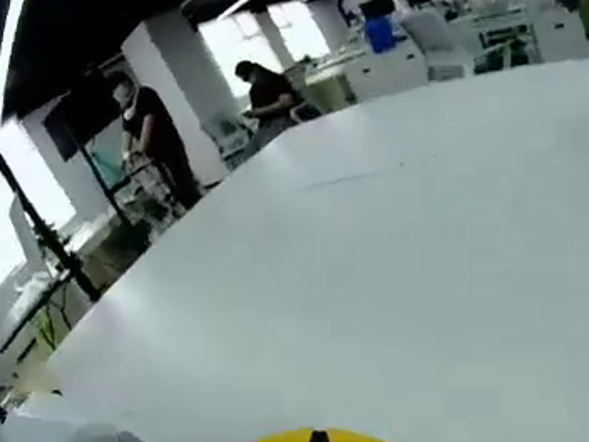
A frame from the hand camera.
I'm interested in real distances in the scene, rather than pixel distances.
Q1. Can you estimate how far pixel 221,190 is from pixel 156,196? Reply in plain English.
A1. The distance is about 54.3 inches.

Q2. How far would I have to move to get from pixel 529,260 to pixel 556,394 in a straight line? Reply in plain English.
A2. Estimated: 5.5 inches.

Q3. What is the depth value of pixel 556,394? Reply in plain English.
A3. Roughly 6.4 inches from the viewpoint.

